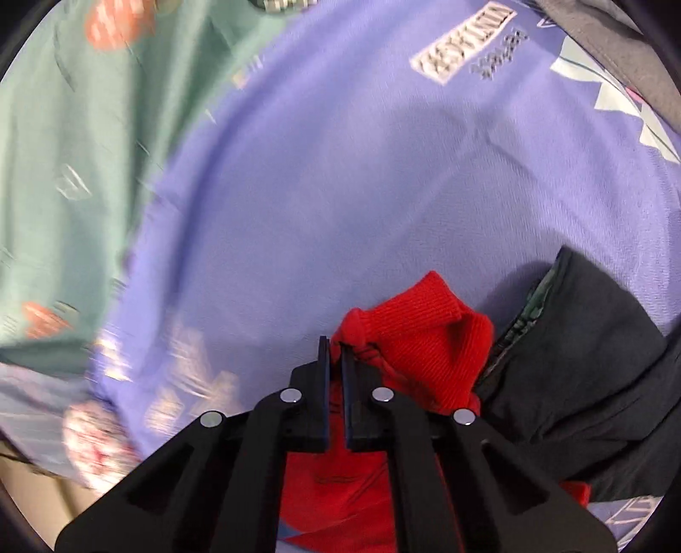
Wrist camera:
Point [114, 264] is at a depth of 0.32 meters.
Measured point to point, point [346, 65] and point [394, 377] are 0.24 meters apart.
Point [216, 330] and point [290, 153] differ in depth, and the closer of them is point [290, 153].
From where the picture was taken, point [394, 377] is about 0.11 meters away.
Looking through the camera, point [263, 413] is about 0.07 meters away.
Measured point to point, point [263, 413] and point [290, 153] are 0.19 meters apart.
